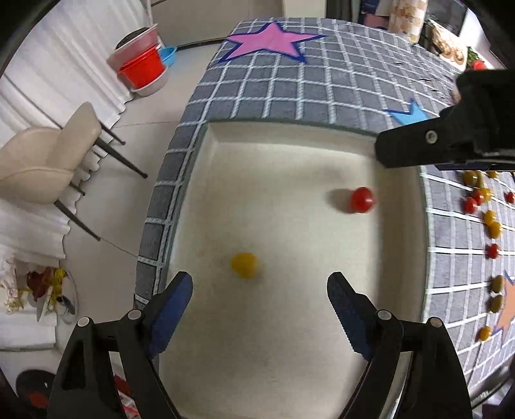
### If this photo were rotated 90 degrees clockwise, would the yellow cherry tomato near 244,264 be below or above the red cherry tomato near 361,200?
above

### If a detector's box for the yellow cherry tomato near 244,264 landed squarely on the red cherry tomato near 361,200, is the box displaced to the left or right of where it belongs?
right

